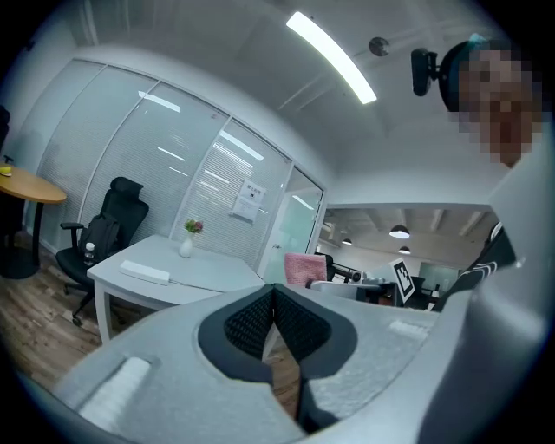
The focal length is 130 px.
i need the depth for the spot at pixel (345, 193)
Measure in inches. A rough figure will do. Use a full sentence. Measured from the camera, the spot at pixel (345, 193) is 96 inches away.
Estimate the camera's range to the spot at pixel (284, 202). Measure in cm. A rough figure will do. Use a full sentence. The distance from the camera to the spot at pixel (284, 202) is 213 centimeters.
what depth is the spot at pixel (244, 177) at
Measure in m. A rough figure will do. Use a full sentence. Relative to the camera, the spot at pixel (244, 177) sits at a depth of 1.68 meters.
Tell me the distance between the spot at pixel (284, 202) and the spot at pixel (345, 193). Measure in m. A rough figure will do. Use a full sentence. Taking depth into account, the spot at pixel (284, 202) and the spot at pixel (345, 193) are 1.33 meters apart.
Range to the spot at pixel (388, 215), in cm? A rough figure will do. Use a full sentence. The camera sees the spot at pixel (388, 215) at a depth of 331 centimeters.
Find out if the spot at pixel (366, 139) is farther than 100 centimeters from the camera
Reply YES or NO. YES.
